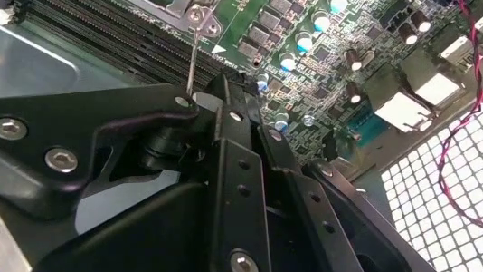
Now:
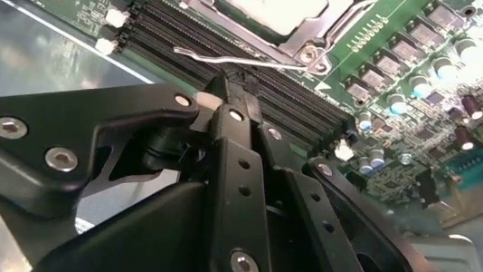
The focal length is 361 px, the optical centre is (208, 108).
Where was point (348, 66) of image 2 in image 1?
[238, 26]
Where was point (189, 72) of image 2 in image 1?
[91, 43]
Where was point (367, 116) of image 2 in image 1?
[265, 78]
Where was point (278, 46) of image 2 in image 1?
[165, 8]
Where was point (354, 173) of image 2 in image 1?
hidden
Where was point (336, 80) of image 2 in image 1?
[230, 42]
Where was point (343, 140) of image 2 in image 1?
hidden
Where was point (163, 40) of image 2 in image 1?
[60, 9]
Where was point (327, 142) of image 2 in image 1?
hidden
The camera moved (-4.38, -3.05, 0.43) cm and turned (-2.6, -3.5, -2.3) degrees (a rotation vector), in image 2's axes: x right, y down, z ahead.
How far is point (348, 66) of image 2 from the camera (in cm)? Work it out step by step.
Match in image 1: (238, 26)
Lens distortion: small
Corrected for the turn = (238, 26) rotated by (2.6, 3.5, 2.3) degrees = (264, 10)
Parallax in x = 264 - 348 = -84 px
Pixels from centre = 264 - 208 = 56 px
Depth = (focal length · move right - pixels from centre · move ahead) / parallax = (361 · (-4.38) - 56 · 0.43) / (-84) = (-1581.18 - 24.08) / (-84) = -1605.26 / (-84) = 19.1 cm
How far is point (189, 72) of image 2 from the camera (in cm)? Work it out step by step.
Match in image 1: (91, 43)
Lens distortion: small
Corrected for the turn = (91, 43) rotated by (2.6, 3.5, 2.3) degrees = (117, 23)
Parallax in x = 117 - 189 = -72 px
Pixels from centre = 117 - 208 = -91 px
Depth = (focal length · move right - pixels from centre · move ahead) / parallax = (361 · (-4.38) - (-91) · 0.43) / (-72) = (-1581.18 - (-39.13)) / (-72) = -1542.05 / (-72) = 21.4 cm
